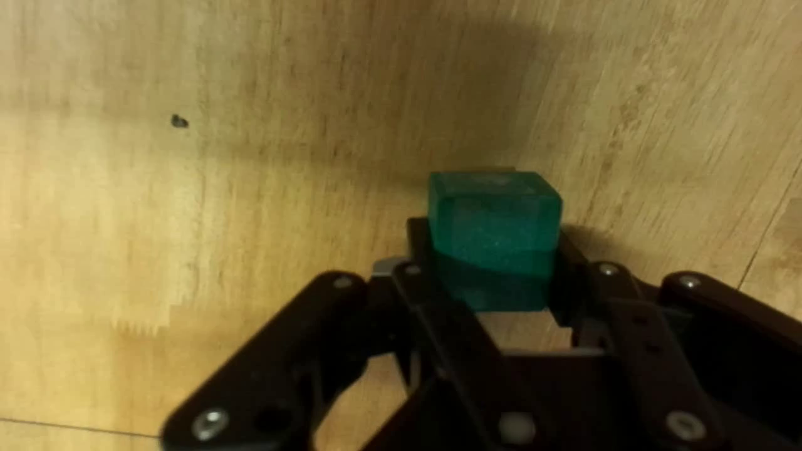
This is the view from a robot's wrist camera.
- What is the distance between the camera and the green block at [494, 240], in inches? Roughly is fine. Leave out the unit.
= 5
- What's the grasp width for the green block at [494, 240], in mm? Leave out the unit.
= 39
